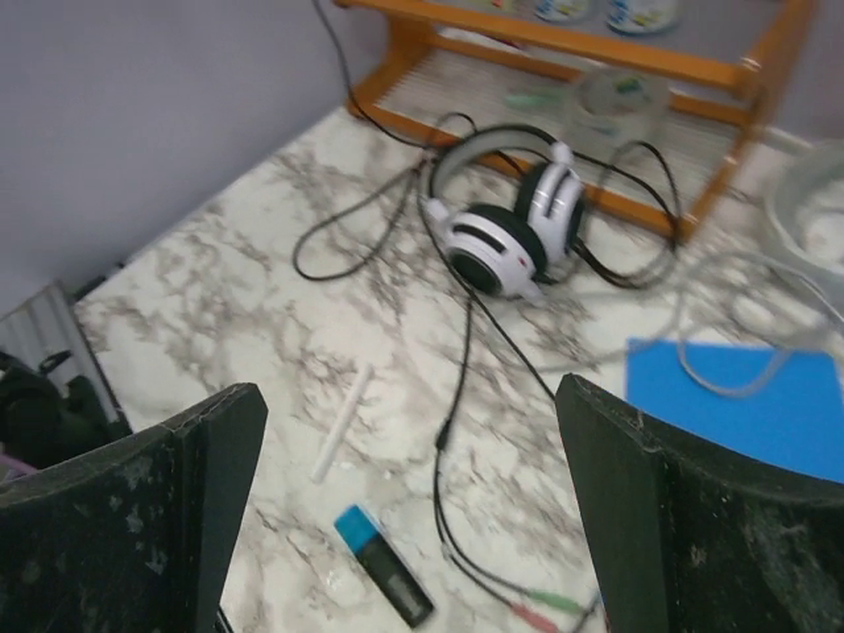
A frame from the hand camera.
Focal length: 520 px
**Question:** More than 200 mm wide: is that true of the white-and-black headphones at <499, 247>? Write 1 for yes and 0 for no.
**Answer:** 0

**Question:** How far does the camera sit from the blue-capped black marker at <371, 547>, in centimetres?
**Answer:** ~41.5 cm

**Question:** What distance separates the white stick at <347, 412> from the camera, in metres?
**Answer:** ~0.498 m

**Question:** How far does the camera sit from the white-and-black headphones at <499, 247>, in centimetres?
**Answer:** ~45.6 cm

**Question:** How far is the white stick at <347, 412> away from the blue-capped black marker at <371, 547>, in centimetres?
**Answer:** ~13.0 cm

